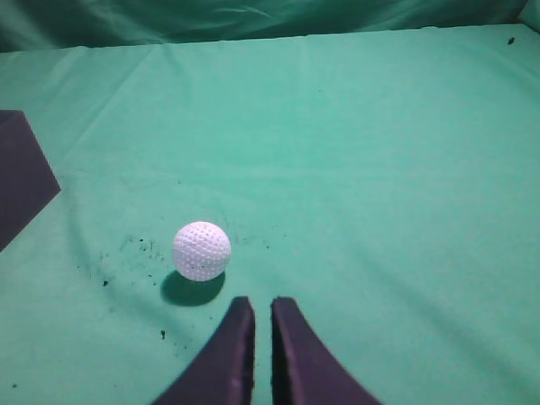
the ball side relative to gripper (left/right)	left
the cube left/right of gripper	left
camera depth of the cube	13.4 in
